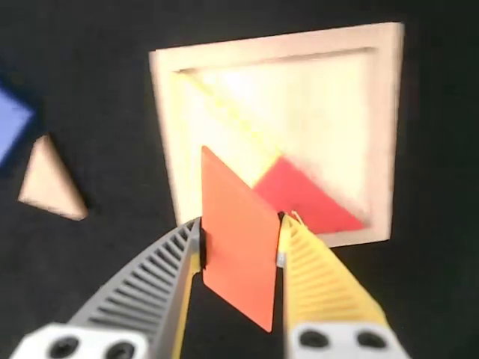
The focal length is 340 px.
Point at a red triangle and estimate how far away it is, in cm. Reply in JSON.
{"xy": [307, 198], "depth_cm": 19.3}
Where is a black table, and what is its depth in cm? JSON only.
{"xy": [90, 44], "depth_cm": 16.9}
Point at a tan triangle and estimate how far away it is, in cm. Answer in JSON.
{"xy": [49, 187], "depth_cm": 18.9}
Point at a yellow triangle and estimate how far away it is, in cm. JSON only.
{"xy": [217, 127], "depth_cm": 18.0}
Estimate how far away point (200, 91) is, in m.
0.174
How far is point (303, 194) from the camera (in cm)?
19.2
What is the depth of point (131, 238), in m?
0.202
